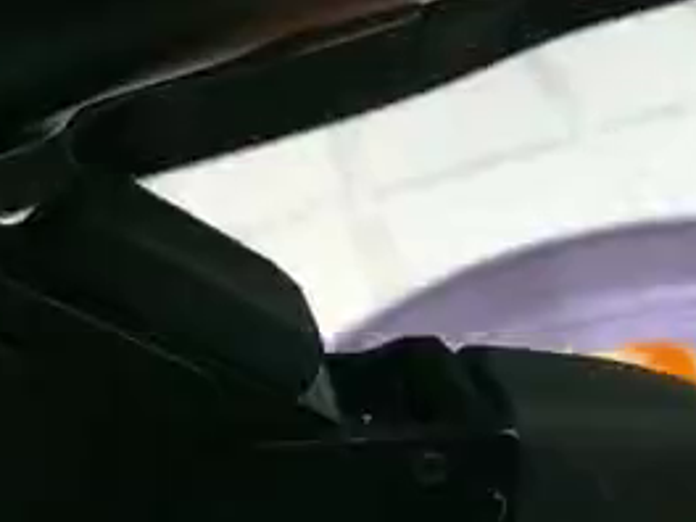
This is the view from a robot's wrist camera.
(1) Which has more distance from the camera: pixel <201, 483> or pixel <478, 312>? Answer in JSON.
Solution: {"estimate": "pixel <478, 312>"}
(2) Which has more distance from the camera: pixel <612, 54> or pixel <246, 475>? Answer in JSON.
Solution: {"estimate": "pixel <612, 54>"}
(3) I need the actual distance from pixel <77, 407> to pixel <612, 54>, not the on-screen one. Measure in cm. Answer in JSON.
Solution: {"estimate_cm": 43.1}
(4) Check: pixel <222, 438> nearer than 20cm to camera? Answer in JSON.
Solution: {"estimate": true}
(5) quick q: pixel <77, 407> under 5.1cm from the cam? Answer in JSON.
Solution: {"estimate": false}
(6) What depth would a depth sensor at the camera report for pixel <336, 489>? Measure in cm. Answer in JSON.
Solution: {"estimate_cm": 9.8}
